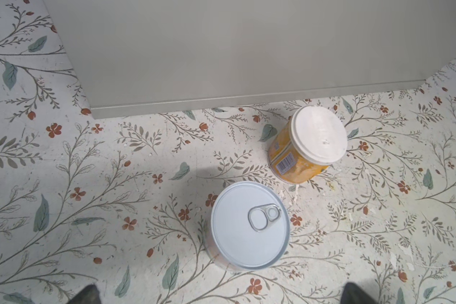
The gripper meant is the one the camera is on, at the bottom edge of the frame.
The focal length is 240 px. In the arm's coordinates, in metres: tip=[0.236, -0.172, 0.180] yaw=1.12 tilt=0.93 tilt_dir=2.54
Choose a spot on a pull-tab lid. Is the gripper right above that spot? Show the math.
Pull-tab lid: pixel (249, 211)
Where the gripper would land: (183, 291)
Error right in the image ≈ 0.052 m
Error up in the image ≈ 0.062 m
Image right, in the arm's axes = (cos(yaw), sin(yaw)) = (cos(1.12), sin(1.12)) = (0.436, 0.900)
Image up, in the arm's axes = (-sin(yaw), cos(yaw)) = (-0.900, 0.436)
Move = error right * image right + error up * image up = 0.052 * (0.436, 0.900) + 0.062 * (-0.900, 0.436) = (-0.033, 0.074) m
New position = tip + move = (0.236, -0.172) + (-0.033, 0.074) = (0.203, -0.098) m
Distance to move = sqrt((-0.033)^2 + 0.074^2) = 0.081 m
Lined up (within 0.02 m)? 0.081 >= 0.02, so no
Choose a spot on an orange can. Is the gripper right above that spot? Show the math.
Orange can: pixel (309, 144)
Where the gripper would land: (183, 291)
Error right in the image ≈ 0.116 m
Error up in the image ≈ 0.125 m
Image right, in the arm's axes = (cos(yaw), sin(yaw)) = (cos(1.12), sin(1.12)) = (0.436, 0.900)
Image up, in the arm's axes = (-sin(yaw), cos(yaw)) = (-0.900, 0.436)
Move = error right * image right + error up * image up = 0.116 * (0.436, 0.900) + 0.125 * (-0.900, 0.436) = (-0.062, 0.159) m
New position = tip + move = (0.236, -0.172) + (-0.062, 0.159) = (0.174, -0.013) m
Distance to move = sqrt((-0.062)^2 + 0.159^2) = 0.171 m
Lined up (within 0.02 m)? 0.171 >= 0.02, so no
